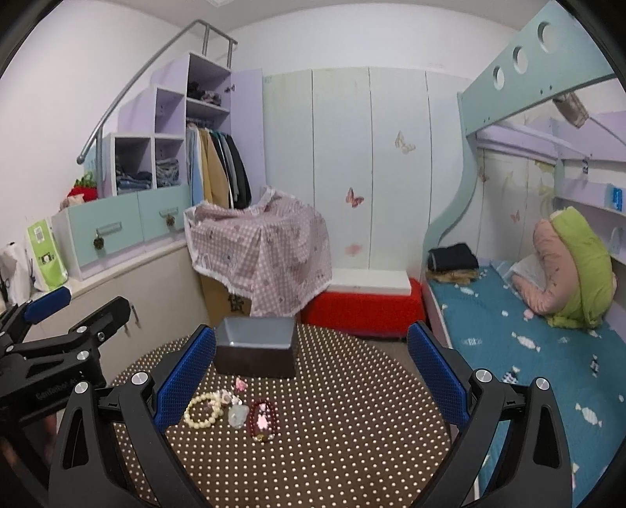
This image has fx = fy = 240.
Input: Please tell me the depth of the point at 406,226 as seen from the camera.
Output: 5.1 feet
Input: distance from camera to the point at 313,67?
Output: 4.4 feet
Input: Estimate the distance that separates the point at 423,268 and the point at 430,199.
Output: 1.5 feet
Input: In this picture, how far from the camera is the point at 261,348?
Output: 1.2 feet
